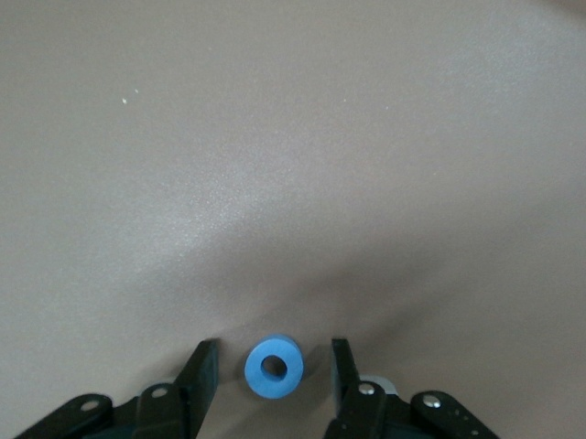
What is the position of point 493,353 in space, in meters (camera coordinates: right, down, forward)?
(0.092, 0.060, 0.163)

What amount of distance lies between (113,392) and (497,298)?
17.8 cm

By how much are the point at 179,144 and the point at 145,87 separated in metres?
0.031

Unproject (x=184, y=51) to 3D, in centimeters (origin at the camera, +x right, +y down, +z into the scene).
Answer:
(-5.1, -7.9, 16.3)

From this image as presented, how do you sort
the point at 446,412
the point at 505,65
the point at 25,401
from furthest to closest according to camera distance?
the point at 505,65, the point at 25,401, the point at 446,412

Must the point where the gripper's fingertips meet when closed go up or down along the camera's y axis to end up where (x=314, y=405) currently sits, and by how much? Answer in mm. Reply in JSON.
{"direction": "down", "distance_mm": 19}

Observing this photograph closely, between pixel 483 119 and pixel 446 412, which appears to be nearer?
pixel 446 412

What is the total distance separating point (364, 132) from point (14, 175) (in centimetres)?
15.8

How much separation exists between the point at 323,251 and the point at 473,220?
0.073 metres

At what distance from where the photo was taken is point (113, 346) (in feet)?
0.504

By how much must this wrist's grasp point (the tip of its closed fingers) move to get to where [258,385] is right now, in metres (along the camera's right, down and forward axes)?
(-0.005, 0.006, -0.015)

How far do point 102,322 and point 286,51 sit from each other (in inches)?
5.83

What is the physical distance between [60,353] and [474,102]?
0.725 ft

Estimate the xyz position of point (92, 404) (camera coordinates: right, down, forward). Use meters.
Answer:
(-0.060, 0.054, 0.104)

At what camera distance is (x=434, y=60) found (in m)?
0.170

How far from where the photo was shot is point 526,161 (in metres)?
0.170

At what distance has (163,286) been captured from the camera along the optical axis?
0.156 m

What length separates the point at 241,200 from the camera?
6.32 inches

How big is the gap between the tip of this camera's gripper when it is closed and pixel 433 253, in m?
0.089

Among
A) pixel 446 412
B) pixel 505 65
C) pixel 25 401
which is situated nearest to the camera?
pixel 446 412

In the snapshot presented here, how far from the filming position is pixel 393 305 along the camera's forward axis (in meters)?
0.162

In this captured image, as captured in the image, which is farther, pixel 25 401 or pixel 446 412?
pixel 25 401

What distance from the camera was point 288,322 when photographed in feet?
0.520

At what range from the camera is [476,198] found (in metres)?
0.167

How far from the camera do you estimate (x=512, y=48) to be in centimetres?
17.2

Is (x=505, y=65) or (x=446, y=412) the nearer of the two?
(x=446, y=412)

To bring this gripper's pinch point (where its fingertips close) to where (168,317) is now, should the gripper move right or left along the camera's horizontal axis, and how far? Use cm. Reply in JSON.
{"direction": "left", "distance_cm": 4.6}
